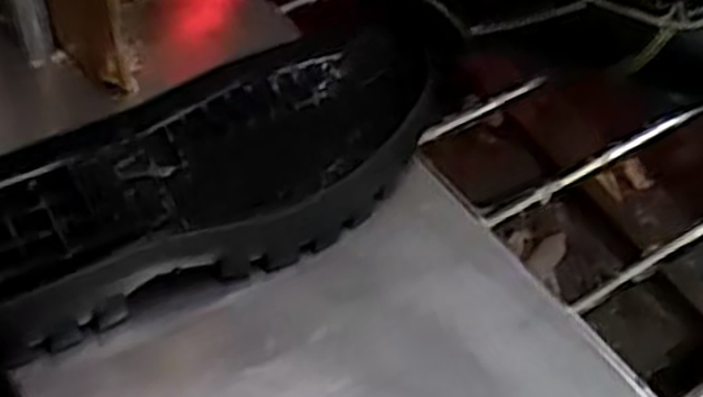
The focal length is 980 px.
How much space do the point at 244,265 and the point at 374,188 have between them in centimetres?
8.0

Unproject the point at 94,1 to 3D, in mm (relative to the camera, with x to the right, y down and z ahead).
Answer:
(-133, -102, 506)

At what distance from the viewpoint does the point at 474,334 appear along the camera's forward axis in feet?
1.520

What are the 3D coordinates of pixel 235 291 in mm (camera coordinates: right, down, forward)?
(-57, 46, 476)

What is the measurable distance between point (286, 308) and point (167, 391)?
71mm

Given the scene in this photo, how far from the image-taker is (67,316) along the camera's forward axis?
43.1cm

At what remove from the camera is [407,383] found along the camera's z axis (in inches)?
17.47

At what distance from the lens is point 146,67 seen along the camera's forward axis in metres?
0.576

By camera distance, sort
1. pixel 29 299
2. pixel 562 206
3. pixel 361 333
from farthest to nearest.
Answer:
pixel 562 206, pixel 361 333, pixel 29 299

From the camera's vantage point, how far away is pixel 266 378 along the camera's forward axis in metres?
0.439

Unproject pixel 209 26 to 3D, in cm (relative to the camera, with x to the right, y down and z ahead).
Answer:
(-8.9, -10.7, 61.3)

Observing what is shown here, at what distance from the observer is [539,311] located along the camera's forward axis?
48.0 centimetres

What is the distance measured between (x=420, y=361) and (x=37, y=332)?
6.84 inches

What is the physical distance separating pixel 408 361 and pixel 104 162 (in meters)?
0.181

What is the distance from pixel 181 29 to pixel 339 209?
0.185 m

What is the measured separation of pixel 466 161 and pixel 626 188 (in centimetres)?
14.8

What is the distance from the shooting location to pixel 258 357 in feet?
1.465

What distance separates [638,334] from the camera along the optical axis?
2.592 feet

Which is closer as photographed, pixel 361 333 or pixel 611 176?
pixel 361 333

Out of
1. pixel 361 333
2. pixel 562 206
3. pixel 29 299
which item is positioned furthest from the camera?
pixel 562 206

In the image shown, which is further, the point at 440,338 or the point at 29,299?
the point at 440,338

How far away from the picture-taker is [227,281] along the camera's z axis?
1.544 ft

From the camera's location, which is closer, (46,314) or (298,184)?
(46,314)
